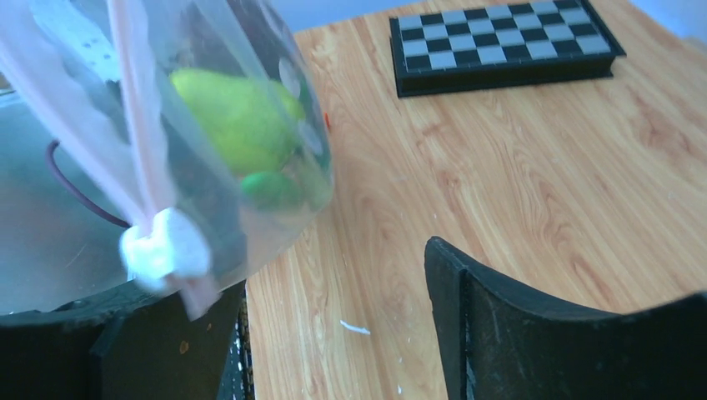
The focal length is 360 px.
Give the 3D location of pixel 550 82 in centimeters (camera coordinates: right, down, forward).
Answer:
(29.8, -17.2, 52.7)

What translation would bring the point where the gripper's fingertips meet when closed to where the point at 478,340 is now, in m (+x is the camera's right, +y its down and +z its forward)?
(0.037, 0.016, -0.064)

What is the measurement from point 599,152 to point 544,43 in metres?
0.186

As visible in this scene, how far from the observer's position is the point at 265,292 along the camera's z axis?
0.403 meters

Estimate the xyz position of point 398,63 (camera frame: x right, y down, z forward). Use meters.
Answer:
(0.073, -0.201, 0.534)

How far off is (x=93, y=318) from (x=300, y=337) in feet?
1.092

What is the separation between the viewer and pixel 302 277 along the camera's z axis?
0.407 metres

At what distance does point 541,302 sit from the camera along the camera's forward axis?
0.078 metres

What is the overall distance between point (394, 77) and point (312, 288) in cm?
36.3

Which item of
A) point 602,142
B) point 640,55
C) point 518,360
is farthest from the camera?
point 640,55

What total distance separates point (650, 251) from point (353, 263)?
1.051 ft

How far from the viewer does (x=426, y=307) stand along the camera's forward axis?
0.374 metres

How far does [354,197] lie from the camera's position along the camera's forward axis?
45.9 cm

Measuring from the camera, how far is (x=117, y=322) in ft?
0.220

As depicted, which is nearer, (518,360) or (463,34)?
(518,360)

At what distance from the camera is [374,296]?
1.269 ft

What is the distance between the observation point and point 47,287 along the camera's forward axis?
436 mm

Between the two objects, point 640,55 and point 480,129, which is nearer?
point 480,129

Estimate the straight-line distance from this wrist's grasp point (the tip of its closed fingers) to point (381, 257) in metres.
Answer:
0.269

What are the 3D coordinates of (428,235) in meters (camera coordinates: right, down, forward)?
(0.092, 0.044, 0.418)

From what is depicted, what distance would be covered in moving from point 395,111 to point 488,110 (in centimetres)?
13.3

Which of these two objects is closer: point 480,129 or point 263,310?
point 263,310

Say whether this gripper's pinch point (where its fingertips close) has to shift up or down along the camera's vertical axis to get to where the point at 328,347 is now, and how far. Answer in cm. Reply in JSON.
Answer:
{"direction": "down", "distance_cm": 13.4}

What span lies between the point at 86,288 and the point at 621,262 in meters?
0.611

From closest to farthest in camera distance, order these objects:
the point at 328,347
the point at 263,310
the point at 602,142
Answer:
1. the point at 328,347
2. the point at 263,310
3. the point at 602,142

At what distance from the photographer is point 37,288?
17.21 inches

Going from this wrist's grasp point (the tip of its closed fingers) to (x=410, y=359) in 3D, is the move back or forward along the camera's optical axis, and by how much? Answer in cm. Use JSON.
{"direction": "forward", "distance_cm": 19.9}
